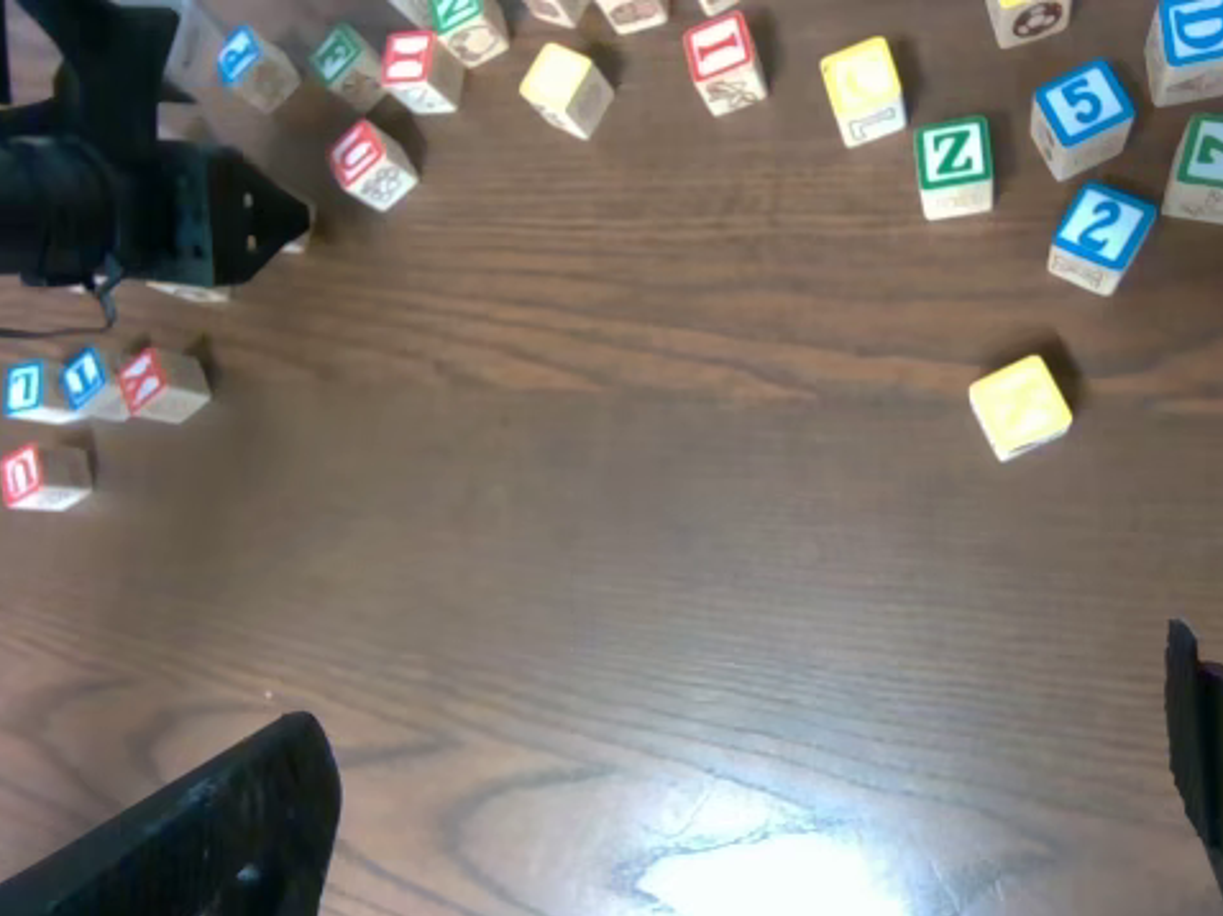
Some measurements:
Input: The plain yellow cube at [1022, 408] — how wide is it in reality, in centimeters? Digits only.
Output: 3.1
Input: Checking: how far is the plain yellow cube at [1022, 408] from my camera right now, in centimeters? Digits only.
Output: 32.5
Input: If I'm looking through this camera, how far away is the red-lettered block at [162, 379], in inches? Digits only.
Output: 18.1
